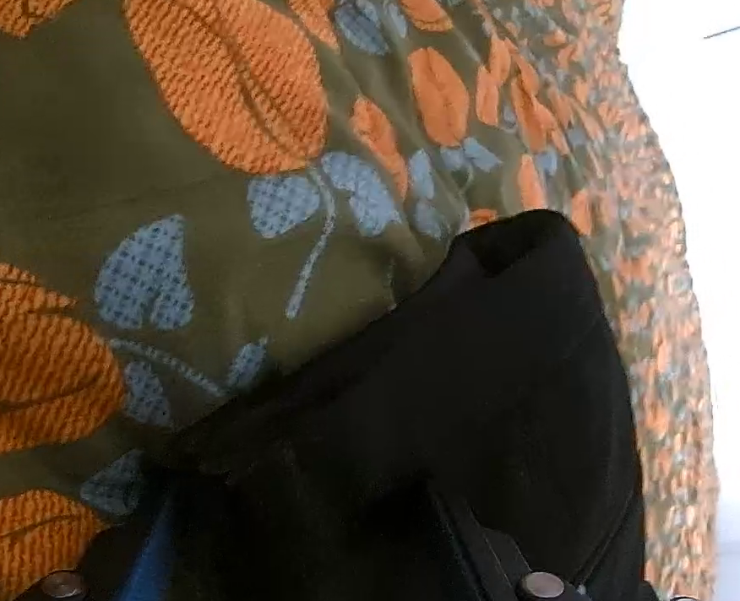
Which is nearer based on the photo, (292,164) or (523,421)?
(292,164)

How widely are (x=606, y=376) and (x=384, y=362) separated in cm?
8.9

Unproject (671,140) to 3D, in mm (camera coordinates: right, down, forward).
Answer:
(1352, -726, 1968)

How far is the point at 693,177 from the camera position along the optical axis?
6.416 ft

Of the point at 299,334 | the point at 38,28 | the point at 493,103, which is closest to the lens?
the point at 38,28

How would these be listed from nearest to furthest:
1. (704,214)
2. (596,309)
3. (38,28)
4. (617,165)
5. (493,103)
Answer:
(38,28)
(596,309)
(493,103)
(617,165)
(704,214)

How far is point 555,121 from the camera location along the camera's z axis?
388 millimetres

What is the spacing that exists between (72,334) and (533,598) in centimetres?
8.7

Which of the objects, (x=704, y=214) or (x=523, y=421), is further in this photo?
(x=704, y=214)

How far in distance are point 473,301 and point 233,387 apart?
68mm

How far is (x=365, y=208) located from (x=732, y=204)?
95.59 inches

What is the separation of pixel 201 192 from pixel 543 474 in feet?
0.371

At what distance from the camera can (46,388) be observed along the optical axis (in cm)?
7.3

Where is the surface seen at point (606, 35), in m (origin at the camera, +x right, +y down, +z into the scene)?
(0.580, -0.635, 1.044)

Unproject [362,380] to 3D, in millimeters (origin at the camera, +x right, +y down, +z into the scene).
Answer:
(-1, 17, 108)

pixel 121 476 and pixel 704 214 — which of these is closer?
pixel 121 476

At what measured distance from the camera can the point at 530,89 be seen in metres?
0.349

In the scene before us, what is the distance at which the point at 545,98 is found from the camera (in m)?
0.390

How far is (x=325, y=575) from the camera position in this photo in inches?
3.56

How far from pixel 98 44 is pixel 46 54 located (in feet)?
0.034

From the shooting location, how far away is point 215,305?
0.304 ft

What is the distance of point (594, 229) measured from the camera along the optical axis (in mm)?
412

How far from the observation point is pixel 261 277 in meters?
0.100
